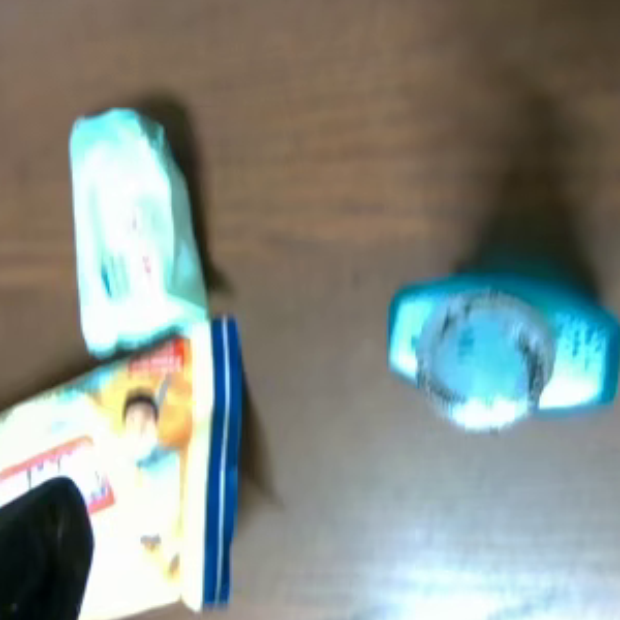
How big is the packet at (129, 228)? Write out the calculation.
Real size ≈ 12.0 cm
Opposite edges: (110, 110), (149, 342)
Size in pixels = √((149 - 110)² + (342 - 110)²) = 235 px
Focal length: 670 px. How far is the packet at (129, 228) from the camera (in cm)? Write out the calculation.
Distance from the camera = focal length · real size / size in pixels = 670 · 12.0 / 235 = 34.2 cm
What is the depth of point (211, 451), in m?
0.32
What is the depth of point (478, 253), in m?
0.33
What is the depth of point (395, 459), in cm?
33.3
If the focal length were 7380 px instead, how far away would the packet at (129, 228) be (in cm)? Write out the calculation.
Distance from the camera = focal length · real size / size in pixels = 7380 · 12.0 / 235 = 376.9 cm
